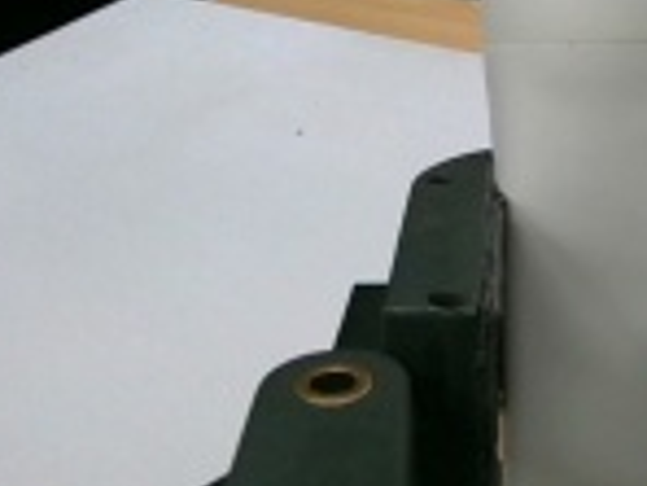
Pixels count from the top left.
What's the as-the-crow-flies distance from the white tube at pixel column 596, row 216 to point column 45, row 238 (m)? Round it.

The distance is about 0.35 m.

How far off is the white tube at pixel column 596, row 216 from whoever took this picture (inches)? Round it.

Roughly 3 in from the viewpoint.

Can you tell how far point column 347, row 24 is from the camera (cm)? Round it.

Approximately 57 cm.

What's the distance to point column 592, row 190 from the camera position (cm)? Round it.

It's about 8 cm away.

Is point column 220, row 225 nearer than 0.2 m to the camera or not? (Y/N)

N

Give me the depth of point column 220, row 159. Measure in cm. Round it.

43 cm.

